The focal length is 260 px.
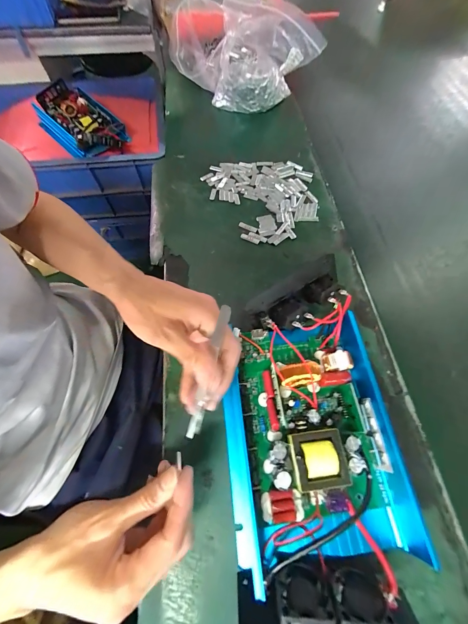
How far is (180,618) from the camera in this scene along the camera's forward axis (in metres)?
0.245

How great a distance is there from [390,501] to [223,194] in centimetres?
44.8

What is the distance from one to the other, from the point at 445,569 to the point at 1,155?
560mm

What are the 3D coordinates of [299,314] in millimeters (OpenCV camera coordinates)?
(80, 1, 315)

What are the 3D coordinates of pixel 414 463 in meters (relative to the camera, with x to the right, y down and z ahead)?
(0.188, 0.154, 0.280)

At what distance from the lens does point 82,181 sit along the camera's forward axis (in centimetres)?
69.7

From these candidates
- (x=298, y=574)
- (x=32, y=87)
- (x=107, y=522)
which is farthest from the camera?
(x=32, y=87)

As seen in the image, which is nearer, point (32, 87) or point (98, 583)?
point (98, 583)

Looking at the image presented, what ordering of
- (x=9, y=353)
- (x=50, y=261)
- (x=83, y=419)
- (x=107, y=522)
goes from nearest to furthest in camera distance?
1. (x=107, y=522)
2. (x=9, y=353)
3. (x=50, y=261)
4. (x=83, y=419)

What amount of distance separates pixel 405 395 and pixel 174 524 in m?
0.266

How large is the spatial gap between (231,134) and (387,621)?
69.4 cm

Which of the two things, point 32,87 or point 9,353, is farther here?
point 32,87

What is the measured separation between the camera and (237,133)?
1.735ft

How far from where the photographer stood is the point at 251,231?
0.403 metres

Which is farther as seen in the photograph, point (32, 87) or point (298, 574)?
point (32, 87)

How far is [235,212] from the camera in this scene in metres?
0.418

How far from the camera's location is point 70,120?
670mm

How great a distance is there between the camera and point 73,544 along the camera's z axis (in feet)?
0.651

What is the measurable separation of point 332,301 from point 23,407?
38.6 centimetres

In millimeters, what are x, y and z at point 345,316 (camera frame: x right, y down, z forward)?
(128, 2, 297)

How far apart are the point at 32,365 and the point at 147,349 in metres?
0.179

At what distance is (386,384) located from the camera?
313 millimetres

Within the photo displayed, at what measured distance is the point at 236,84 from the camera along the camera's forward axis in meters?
0.442
